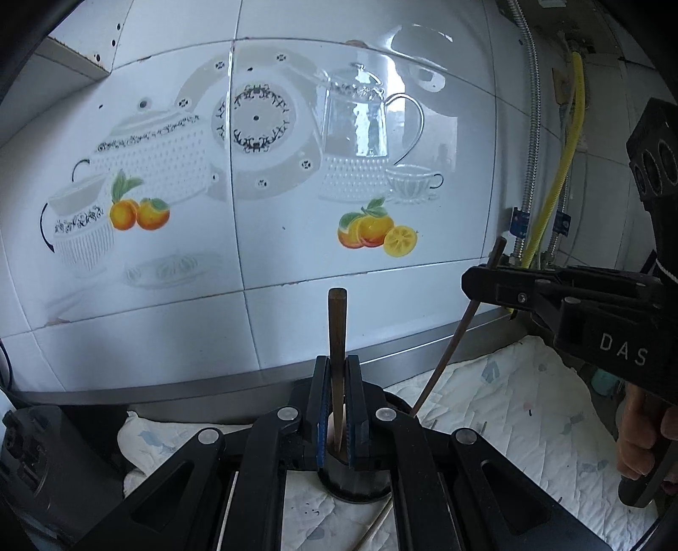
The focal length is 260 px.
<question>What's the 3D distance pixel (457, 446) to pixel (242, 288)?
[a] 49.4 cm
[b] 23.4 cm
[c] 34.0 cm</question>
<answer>[b]</answer>
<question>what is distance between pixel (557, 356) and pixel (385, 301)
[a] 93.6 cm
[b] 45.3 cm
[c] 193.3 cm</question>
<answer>[b]</answer>
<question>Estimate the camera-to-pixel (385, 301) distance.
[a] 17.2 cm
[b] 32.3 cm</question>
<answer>[b]</answer>
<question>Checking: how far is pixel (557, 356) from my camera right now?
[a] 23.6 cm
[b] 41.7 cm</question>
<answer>[b]</answer>
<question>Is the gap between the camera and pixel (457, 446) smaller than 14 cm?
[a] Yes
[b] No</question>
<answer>[a]</answer>
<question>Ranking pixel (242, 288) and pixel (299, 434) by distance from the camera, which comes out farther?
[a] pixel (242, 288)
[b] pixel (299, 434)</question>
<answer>[a]</answer>
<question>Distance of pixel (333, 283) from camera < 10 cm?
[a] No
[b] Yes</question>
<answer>[a]</answer>
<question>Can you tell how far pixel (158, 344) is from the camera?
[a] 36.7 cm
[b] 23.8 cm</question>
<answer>[b]</answer>
